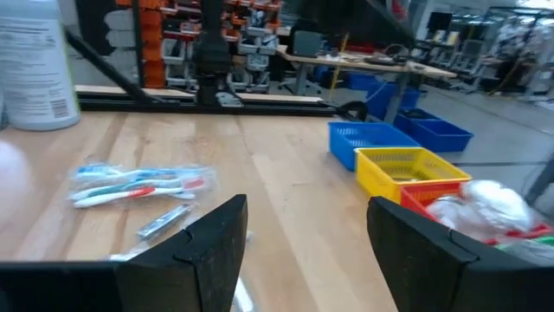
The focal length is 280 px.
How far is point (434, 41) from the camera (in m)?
5.000
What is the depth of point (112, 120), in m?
0.564
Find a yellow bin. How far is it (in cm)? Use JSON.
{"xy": [393, 168], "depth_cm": 51.3}
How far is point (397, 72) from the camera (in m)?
2.624
